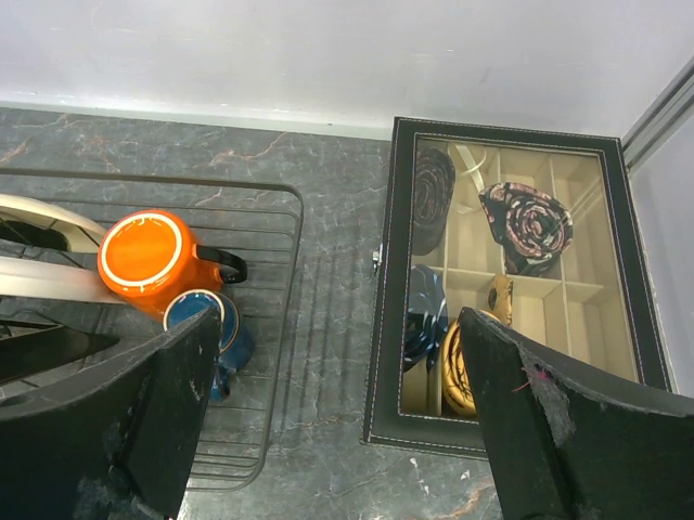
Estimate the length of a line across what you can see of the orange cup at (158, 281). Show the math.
Actual span ~ 8.1 cm
Endpoints: (141, 309), (191, 232)
Span in pixels = sqrt((191 - 141)**2 + (309 - 232)**2) = 92 px
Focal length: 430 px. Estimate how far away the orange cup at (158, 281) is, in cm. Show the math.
Distance from the camera = focal length * actual span / span in pixels = 430 * 8.1 / 92 = 37.9 cm
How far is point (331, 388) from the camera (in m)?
0.42
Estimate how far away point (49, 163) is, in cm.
53.9
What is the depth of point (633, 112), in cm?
51.7
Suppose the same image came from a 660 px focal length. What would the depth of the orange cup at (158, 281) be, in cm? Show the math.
Distance from the camera = focal length * actual span / span in pixels = 660 * 8.1 / 92 = 58.1 cm
